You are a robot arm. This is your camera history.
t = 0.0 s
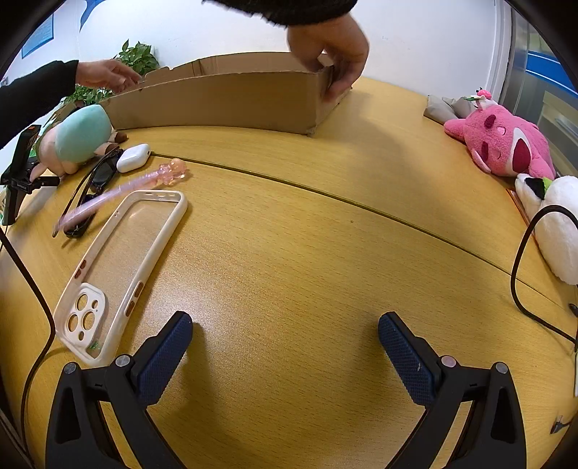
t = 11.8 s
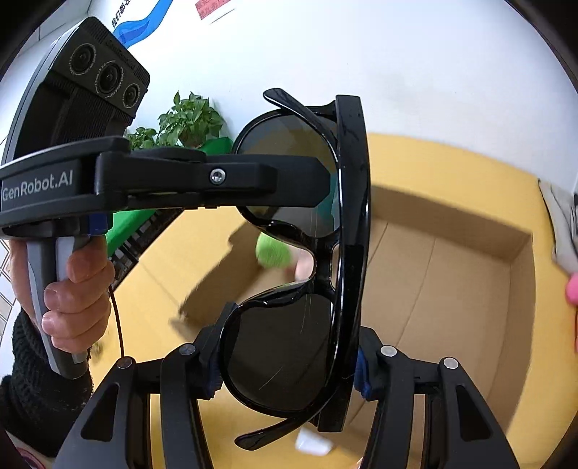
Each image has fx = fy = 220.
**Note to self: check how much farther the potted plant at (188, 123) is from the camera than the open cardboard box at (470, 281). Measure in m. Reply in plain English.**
Taking the open cardboard box at (470, 281) as the reference, the potted plant at (188, 123) is farther away by 0.657 m.

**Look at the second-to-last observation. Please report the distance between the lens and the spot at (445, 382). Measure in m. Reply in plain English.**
The z-distance from the camera to the spot at (445, 382) is 0.050 m.

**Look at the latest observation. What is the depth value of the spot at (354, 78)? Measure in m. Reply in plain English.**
The depth at the spot at (354, 78) is 0.565 m.

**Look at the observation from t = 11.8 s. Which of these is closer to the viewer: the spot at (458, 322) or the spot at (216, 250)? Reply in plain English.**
Between the spot at (458, 322) and the spot at (216, 250), the one closer to the camera is the spot at (458, 322).

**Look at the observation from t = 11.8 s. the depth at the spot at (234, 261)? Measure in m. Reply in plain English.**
The estimated depth of the spot at (234, 261) from the camera is 0.354 m.

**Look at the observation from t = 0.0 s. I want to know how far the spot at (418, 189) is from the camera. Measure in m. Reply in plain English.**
The spot at (418, 189) appears at a camera distance of 0.181 m.

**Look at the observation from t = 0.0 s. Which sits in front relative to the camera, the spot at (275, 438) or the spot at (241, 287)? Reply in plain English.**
Of the spot at (275, 438) and the spot at (241, 287), the shallower in depth is the spot at (275, 438).

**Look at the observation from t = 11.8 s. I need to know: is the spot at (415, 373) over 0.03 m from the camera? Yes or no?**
Yes.

